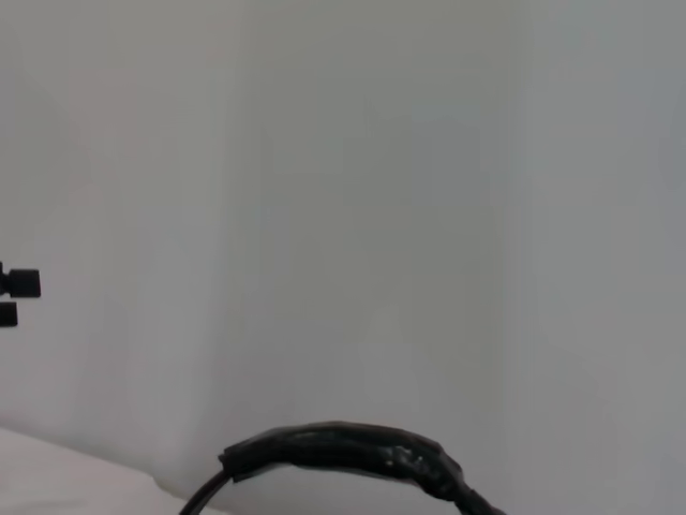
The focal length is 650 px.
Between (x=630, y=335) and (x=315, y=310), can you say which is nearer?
(x=630, y=335)

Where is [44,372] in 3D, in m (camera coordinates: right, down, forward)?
(-0.325, 0.121, 0.697)

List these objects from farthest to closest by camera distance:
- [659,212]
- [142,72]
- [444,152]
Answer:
1. [142,72]
2. [444,152]
3. [659,212]

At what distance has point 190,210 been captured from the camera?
0.606 meters

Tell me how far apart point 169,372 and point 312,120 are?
0.278 m

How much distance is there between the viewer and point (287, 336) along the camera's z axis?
0.561 m

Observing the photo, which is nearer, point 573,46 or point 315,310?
point 573,46

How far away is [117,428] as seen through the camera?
0.657 meters

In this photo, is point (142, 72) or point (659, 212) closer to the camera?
point (659, 212)

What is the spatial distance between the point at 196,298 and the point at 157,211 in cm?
9.3

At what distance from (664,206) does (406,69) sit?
213 mm

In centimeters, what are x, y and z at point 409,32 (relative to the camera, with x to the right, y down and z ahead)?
(4.6, -17.3, 50.0)

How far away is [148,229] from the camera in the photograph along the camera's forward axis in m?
0.628

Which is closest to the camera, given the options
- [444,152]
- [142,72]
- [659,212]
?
[659,212]

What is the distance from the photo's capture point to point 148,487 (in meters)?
0.605

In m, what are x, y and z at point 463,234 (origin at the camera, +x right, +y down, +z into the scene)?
(0.084, -0.018, 0.480)

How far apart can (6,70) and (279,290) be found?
39.5cm

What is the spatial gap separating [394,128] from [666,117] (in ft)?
0.635

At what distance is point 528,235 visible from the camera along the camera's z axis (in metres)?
0.449

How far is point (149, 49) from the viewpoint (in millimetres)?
613

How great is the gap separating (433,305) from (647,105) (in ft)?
0.651

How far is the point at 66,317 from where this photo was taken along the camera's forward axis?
0.678m

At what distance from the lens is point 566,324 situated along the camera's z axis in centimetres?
43.9
